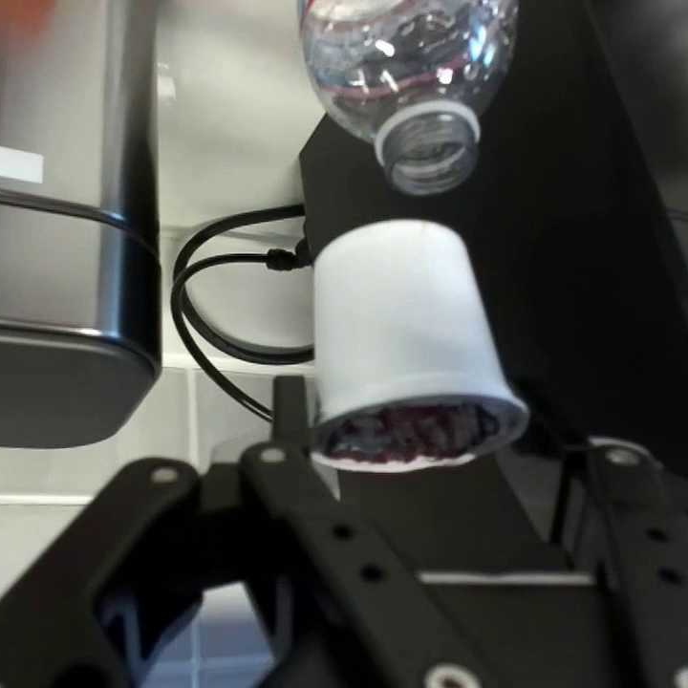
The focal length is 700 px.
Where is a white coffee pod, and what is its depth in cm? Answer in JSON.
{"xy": [389, 399], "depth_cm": 14.0}
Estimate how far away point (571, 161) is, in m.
0.24
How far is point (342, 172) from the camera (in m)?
0.42
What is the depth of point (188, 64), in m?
0.40
